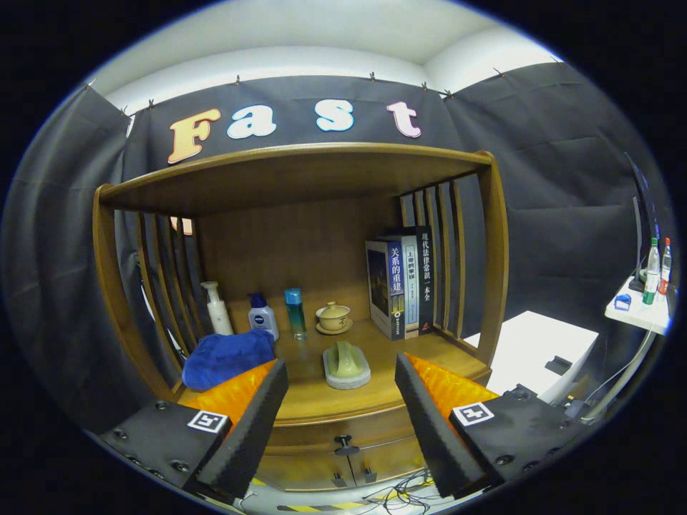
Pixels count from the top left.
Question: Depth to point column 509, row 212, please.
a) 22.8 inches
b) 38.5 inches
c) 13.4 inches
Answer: b

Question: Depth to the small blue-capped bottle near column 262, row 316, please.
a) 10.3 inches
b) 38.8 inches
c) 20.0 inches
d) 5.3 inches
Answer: c

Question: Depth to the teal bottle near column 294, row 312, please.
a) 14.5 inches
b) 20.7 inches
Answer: b

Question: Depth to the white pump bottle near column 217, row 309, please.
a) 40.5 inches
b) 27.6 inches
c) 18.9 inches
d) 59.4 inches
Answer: c

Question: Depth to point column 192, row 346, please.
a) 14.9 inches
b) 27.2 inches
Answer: a

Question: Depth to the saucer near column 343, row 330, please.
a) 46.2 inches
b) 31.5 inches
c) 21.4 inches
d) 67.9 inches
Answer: c

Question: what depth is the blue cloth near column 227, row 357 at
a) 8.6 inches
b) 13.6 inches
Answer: b

